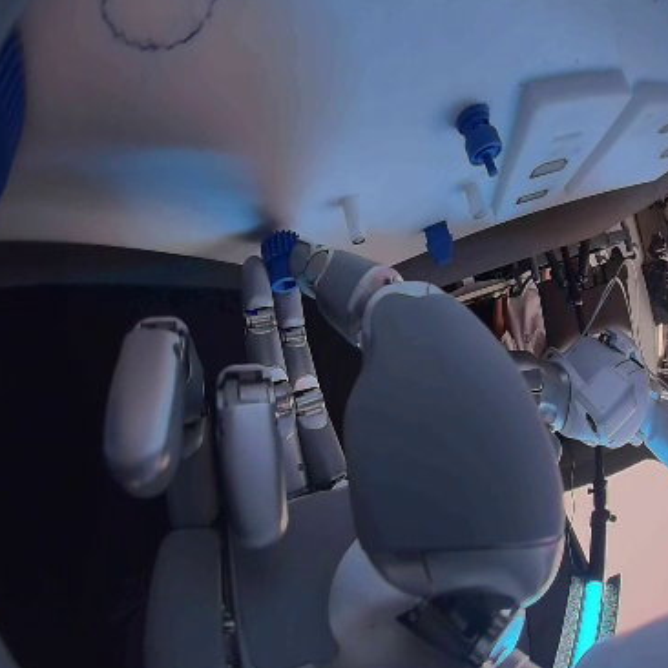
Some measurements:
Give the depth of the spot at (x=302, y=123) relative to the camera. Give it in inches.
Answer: 2.6 inches.
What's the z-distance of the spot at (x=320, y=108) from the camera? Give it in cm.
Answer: 6.3 centimeters.
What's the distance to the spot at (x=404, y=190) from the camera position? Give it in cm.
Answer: 12.1 centimeters.
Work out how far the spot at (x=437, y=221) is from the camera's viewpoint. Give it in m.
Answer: 0.170 meters.
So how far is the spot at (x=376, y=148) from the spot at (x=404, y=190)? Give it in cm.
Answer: 4.0 centimeters.
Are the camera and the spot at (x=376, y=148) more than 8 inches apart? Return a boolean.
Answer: False
